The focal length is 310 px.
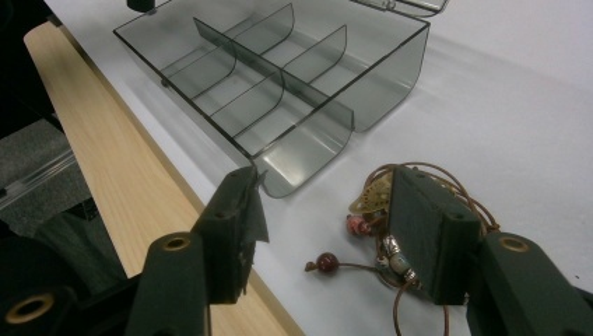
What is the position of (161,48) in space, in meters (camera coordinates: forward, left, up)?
(0.249, 0.111, 0.098)

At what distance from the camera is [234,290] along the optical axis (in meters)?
0.070

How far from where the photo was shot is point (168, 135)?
0.691ft

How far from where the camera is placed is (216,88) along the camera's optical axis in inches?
9.10

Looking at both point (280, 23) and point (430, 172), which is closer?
point (430, 172)

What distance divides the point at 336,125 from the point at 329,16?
0.105m

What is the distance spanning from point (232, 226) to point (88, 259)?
0.990ft

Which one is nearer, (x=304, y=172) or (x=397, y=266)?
(x=397, y=266)

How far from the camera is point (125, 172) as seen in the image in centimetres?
22.6

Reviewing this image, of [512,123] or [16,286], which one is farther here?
[16,286]

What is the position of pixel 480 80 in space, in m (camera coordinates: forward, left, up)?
(0.191, -0.117, 0.055)

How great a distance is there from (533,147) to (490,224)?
2.18 inches

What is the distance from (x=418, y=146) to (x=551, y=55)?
4.42 inches

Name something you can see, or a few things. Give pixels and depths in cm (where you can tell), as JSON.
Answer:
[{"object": "beaded cord bracelet", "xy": [381, 203]}, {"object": "box", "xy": [272, 77], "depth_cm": 20.4}]

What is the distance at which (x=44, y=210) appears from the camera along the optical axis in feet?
3.288

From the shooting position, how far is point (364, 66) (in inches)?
8.47

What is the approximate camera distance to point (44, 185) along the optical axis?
106.7 cm

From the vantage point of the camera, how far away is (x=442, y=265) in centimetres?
6.8
